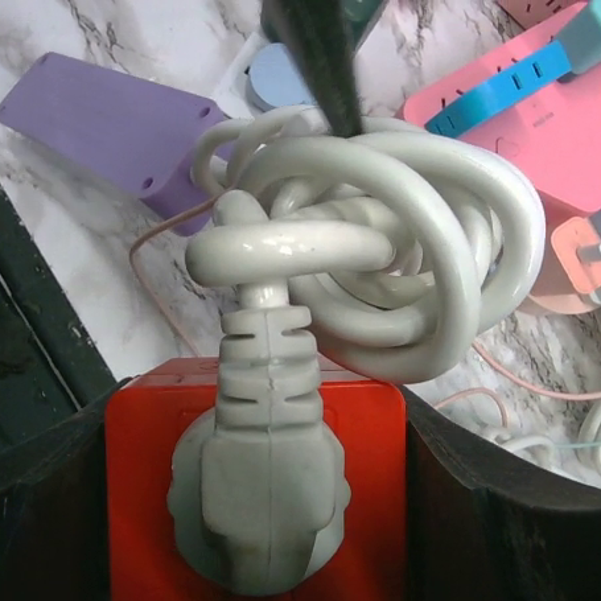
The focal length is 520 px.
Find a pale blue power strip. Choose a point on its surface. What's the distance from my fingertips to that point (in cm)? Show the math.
Where the fingertips would meet: pixel (263, 388), depth ≈ 14.9 cm
Pale blue power strip: pixel (543, 66), depth ≈ 24.7 cm
Ahead = object depth − fingertip depth = 24.7 − 14.9 = 9.8 cm
Right of the fingertips ≈ 13.0 cm
Down from the fingertips ≈ -14.1 cm
Straight-line distance = √(ahead² + right² + down²) = √(9.8² + 13.0² + (-14.1)²) = 21.5 cm
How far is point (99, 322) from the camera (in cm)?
31.5
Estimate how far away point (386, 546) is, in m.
0.097
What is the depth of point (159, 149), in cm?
20.5
